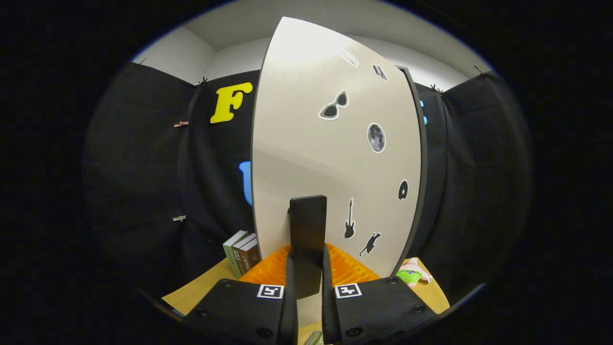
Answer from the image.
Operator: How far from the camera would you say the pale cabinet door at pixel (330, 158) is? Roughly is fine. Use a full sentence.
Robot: The range from the camera to the pale cabinet door at pixel (330, 158) is 14 centimetres.
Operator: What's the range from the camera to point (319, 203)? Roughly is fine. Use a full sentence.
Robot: The range from the camera to point (319, 203) is 12 centimetres.
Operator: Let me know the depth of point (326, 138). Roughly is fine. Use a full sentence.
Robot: The camera depth at point (326, 138) is 14 centimetres.
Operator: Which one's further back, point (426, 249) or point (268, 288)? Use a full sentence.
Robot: Between point (426, 249) and point (268, 288), the object deeper in the scene is point (426, 249).
